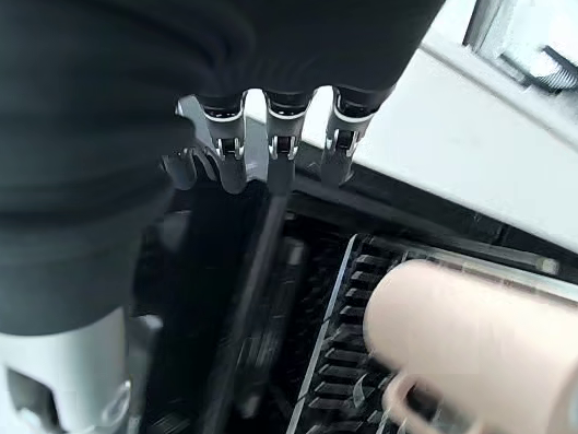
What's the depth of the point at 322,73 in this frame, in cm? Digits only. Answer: 8.2
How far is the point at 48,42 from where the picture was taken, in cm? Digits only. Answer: 3.8
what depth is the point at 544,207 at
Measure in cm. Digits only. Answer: 34.8
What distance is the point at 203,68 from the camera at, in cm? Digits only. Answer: 5.9
